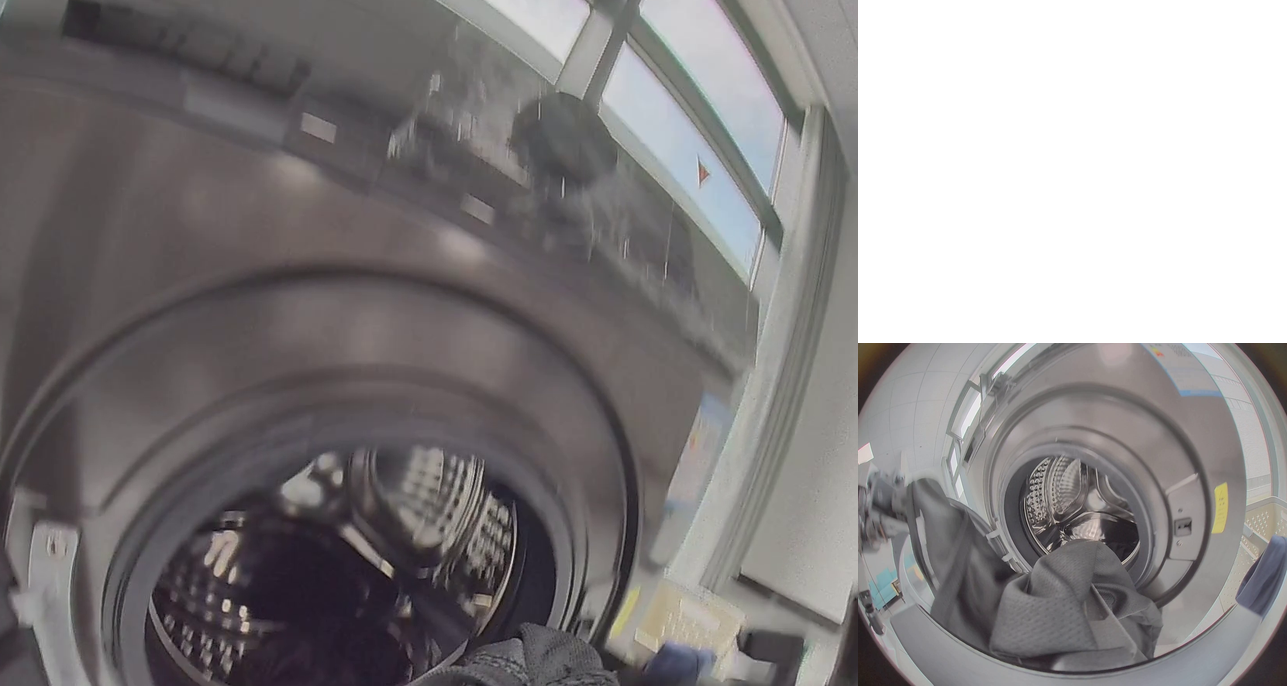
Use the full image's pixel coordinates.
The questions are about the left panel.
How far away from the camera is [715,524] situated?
1374mm

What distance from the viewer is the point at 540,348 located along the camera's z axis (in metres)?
0.231

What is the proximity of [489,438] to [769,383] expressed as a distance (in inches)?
75.23

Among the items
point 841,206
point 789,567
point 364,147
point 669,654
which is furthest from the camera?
point 841,206

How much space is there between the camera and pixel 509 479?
226 millimetres

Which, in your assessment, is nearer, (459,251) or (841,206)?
(459,251)

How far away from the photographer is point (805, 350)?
155.6 centimetres

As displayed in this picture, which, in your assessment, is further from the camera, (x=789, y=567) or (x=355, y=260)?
(x=789, y=567)

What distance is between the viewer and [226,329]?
172mm

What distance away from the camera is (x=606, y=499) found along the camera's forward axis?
271mm

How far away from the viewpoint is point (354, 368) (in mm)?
197

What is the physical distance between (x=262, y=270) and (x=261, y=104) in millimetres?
69

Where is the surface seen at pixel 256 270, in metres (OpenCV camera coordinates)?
(-0.073, -0.032, 0.171)

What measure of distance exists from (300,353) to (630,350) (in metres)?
0.205

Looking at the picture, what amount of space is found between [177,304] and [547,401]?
201mm

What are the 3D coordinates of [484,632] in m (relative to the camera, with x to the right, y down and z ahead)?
(0.042, 0.271, 0.315)

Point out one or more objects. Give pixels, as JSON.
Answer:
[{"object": "dark fabric", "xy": [534, 676]}]

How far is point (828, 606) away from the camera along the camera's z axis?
105.7 cm
